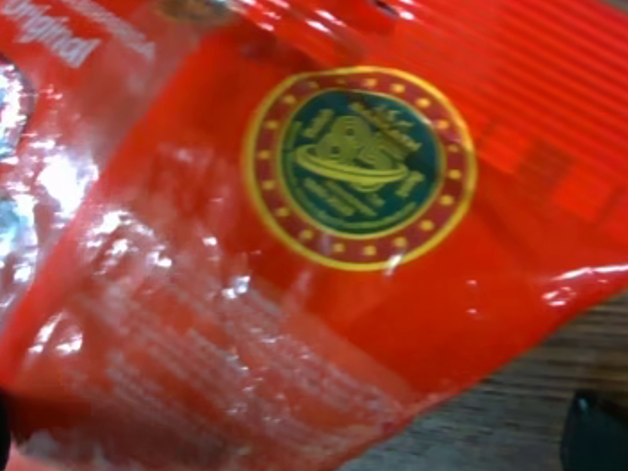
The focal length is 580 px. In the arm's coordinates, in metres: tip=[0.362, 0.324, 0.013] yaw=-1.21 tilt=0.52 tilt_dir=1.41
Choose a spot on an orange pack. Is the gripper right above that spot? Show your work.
Orange pack: at (309, 145)
Spot straight below the gripper: (284, 416)
Gap right in the image ≈ 0.007 m
Gap up in the image ≈ 0.045 m
Image right, in the arm's axes = (cos(yaw), sin(yaw)) = (cos(-1.21), sin(-1.21)) = (0.353, -0.936)
Image up, in the arm's axes = (-sin(yaw), cos(yaw)) = (0.936, 0.353)
Move = gap right × image right + gap up × image up = 0.007 × (0.353, -0.936) + 0.045 × (0.936, 0.353) = (0.045, 0.009) m
Target = tip + move = (0.362, 0.324) + (0.045, 0.009) = (0.407, 0.333) m
Length of the move = √(0.045² + 0.009²) = 0.046 m
Lined up (within 0.02 m)? 0.046 ≥ 0.02, so no
